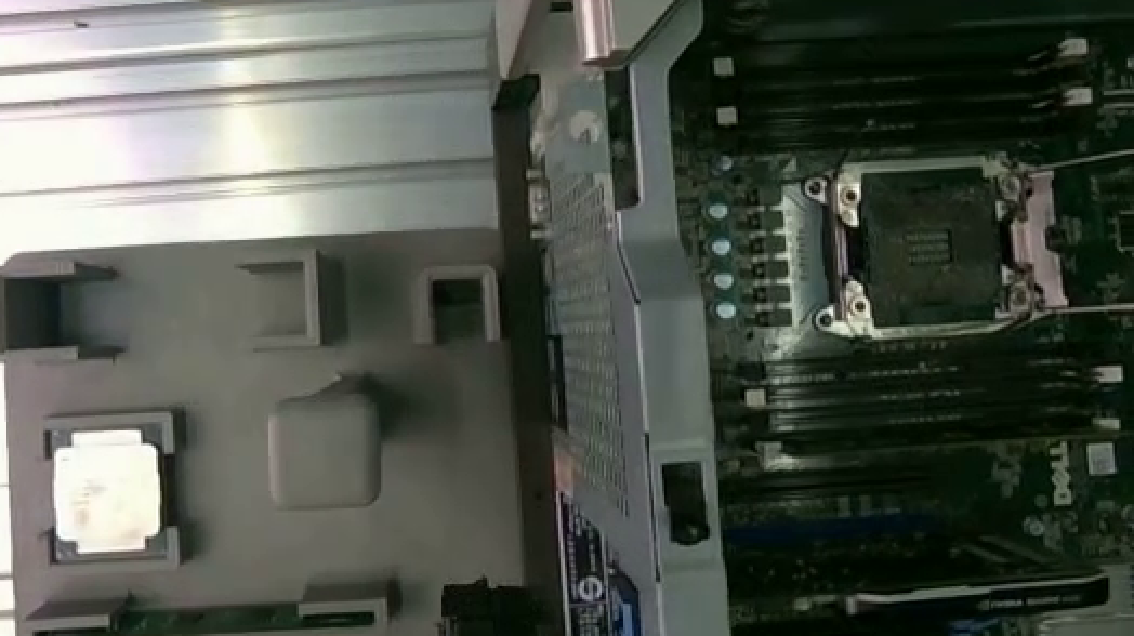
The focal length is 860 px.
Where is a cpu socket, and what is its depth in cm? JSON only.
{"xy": [933, 249], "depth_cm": 36.0}
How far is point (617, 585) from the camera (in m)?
0.246
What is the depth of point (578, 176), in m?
0.269
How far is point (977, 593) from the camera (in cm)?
28.6
